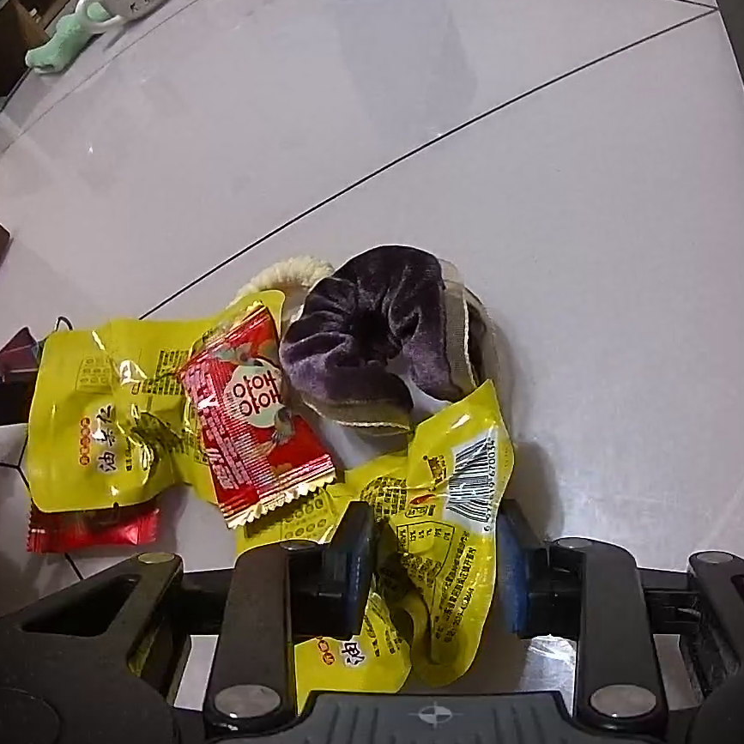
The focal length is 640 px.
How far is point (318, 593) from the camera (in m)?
0.094
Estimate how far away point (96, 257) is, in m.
0.329
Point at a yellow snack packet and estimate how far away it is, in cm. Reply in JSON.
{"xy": [433, 499], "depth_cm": 15.1}
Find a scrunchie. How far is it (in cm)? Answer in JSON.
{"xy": [395, 301], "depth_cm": 18.5}
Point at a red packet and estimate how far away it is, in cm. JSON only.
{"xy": [266, 456], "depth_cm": 20.0}
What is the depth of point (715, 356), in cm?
18.6
